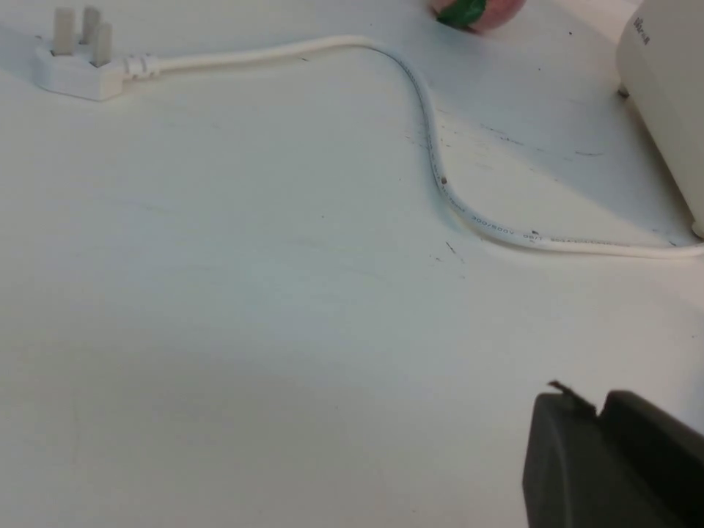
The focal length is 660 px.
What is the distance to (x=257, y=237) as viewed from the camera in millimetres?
283

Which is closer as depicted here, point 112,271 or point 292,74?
point 112,271

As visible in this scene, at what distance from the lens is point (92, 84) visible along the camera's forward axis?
300mm

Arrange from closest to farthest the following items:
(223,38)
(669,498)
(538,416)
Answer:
(669,498) → (538,416) → (223,38)

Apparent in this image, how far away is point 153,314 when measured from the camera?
9.37 inches

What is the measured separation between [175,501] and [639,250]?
0.296 metres

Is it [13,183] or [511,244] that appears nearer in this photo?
[13,183]

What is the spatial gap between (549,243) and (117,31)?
0.835ft

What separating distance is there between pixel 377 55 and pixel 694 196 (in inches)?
8.49

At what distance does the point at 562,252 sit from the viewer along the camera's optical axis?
0.360 meters

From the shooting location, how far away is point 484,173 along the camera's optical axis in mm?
385

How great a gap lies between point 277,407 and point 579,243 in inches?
8.18

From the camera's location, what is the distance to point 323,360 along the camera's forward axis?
0.252 meters

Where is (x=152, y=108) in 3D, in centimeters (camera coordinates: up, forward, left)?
(7.5, 31.7, 9.6)

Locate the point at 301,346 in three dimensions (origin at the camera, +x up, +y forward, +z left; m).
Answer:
(-0.032, 0.253, 0.019)

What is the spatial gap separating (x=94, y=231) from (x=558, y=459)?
0.679 ft

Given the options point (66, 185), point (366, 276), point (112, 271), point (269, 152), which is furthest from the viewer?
point (269, 152)

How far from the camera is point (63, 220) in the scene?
0.828 feet

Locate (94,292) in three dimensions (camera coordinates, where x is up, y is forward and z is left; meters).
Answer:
(-0.010, 0.236, 0.092)

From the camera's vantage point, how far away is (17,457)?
189 millimetres

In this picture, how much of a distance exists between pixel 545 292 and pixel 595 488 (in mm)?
250

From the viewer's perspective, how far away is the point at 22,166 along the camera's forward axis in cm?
26.3

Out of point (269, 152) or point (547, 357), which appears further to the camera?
point (269, 152)
